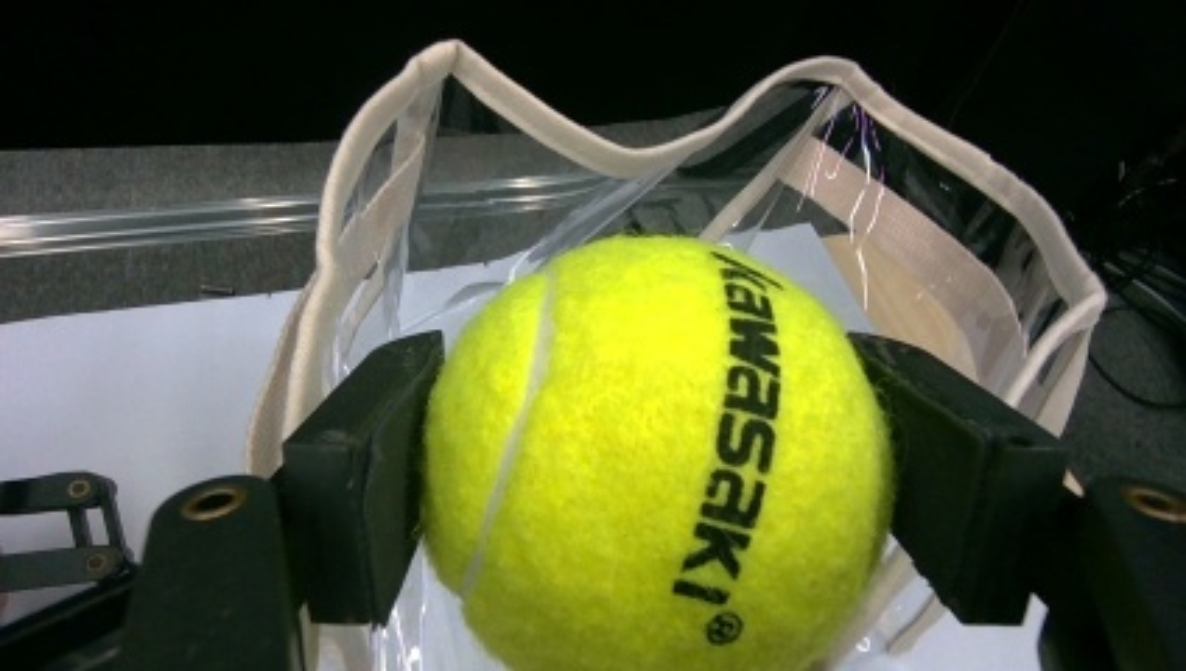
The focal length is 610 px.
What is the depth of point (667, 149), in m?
0.195
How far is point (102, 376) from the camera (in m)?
0.306
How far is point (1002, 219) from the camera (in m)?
0.249
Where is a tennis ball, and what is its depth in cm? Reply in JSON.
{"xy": [655, 451], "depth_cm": 6.5}
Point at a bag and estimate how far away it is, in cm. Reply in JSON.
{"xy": [974, 286], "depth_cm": 26.1}
